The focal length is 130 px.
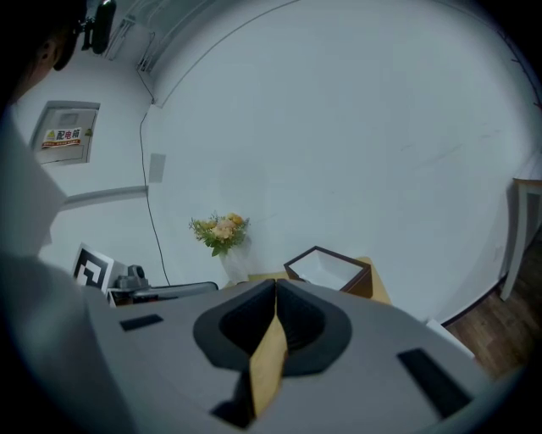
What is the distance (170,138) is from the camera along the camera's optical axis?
24.25 inches

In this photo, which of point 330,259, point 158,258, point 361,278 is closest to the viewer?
point 361,278

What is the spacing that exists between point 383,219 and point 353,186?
14.0 centimetres

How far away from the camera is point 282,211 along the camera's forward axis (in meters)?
0.440

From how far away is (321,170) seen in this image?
1.204 ft

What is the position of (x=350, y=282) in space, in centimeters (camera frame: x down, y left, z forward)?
(12.6, -14.5, 20.3)

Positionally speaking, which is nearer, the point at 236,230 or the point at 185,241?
the point at 236,230

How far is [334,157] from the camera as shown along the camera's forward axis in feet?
1.126

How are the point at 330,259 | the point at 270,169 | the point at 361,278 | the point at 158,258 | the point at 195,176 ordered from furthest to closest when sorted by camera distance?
1. the point at 158,258
2. the point at 195,176
3. the point at 270,169
4. the point at 330,259
5. the point at 361,278

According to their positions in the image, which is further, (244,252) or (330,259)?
(244,252)

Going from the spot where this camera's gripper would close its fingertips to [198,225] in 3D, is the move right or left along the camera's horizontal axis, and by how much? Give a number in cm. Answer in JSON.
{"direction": "left", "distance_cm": 25.2}

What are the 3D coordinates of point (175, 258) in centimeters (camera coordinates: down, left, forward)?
(31.1, 71.2, 78.1)

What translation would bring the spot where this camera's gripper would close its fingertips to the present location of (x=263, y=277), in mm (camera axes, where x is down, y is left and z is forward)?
(211, 31, 406)

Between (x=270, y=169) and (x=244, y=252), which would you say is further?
(x=244, y=252)

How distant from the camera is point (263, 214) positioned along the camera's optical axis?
0.469m

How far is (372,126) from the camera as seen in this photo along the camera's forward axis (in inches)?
10.93

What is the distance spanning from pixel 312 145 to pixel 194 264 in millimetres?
876

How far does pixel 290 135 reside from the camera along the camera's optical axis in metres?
0.378

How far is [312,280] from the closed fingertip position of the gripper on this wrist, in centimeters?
31.9

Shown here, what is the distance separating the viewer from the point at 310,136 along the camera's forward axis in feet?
1.169

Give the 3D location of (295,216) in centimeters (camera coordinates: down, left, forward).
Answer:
(0.3, -7.8, 42.5)

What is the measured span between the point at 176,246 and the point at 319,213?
91.7 centimetres

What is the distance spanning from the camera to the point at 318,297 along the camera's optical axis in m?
0.070

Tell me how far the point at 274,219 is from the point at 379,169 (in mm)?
376

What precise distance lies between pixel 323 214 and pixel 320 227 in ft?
0.151

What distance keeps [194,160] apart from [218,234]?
0.419 m

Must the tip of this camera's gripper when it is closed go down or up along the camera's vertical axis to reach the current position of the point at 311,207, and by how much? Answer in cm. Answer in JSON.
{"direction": "up", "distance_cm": 8.0}
